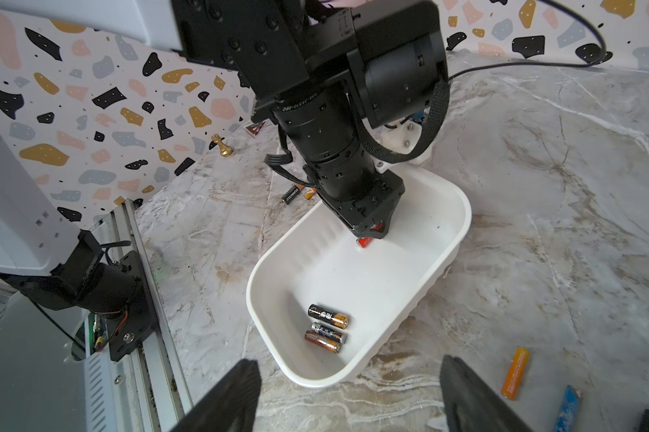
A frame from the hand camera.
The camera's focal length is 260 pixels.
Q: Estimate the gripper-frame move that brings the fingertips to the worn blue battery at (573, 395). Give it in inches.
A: 7.0 in to the right; 4.6 in down; 2.6 in forward.
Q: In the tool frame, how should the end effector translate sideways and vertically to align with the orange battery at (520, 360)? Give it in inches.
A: 5.8 in to the right; 4.5 in down.
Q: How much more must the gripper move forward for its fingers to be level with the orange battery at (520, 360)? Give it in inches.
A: 3.6 in.
